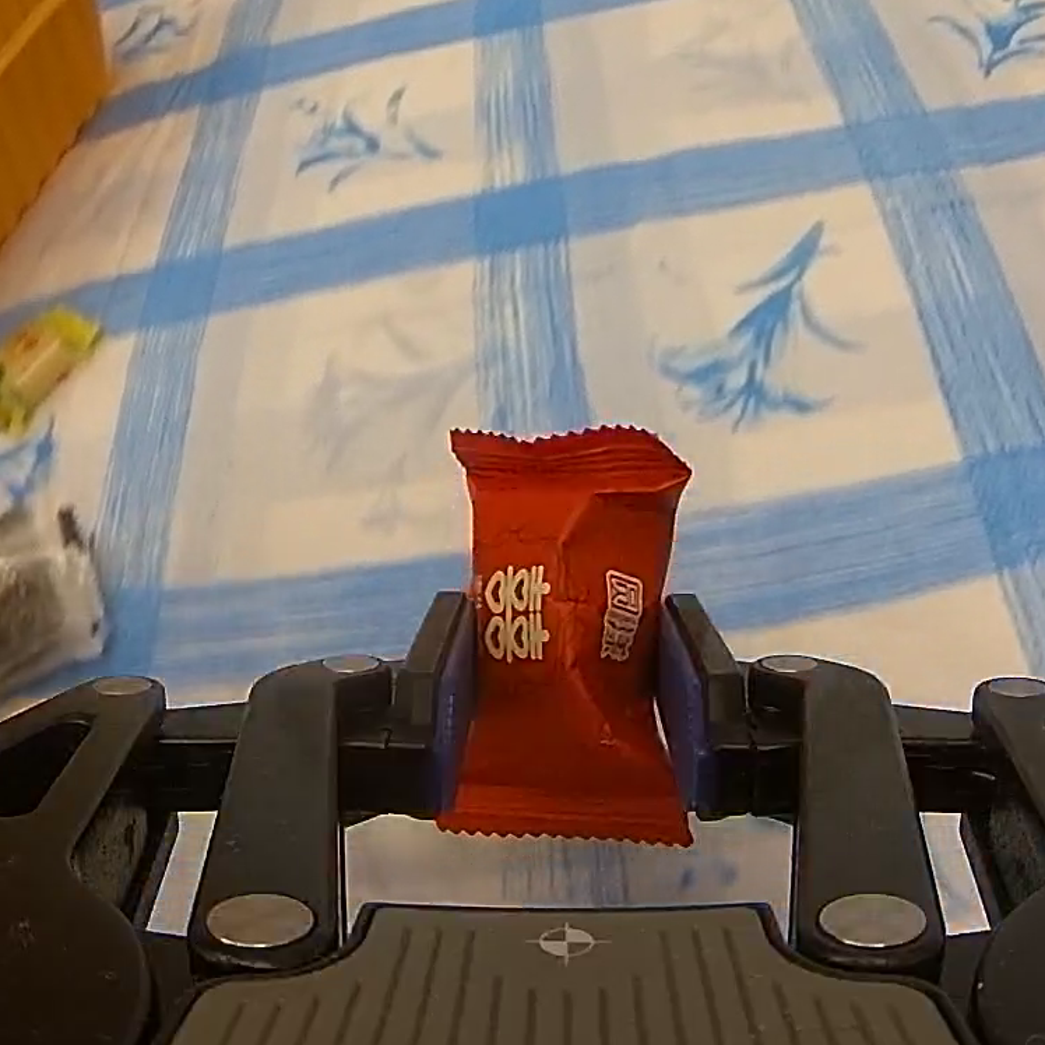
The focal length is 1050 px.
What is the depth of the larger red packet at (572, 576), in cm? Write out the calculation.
True size ~ 5.5 cm
Edge pixels: (563, 836), (578, 434)
Apparent size = sqrt((578 - 563)**2 + (836 - 434)**2) = 402 px
Distance = focal length * true size / apparent size = 1050 * 5.5 / 402 = 14.4 cm
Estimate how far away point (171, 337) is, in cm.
30.2
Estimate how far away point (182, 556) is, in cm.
25.2
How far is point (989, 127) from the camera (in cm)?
28.5
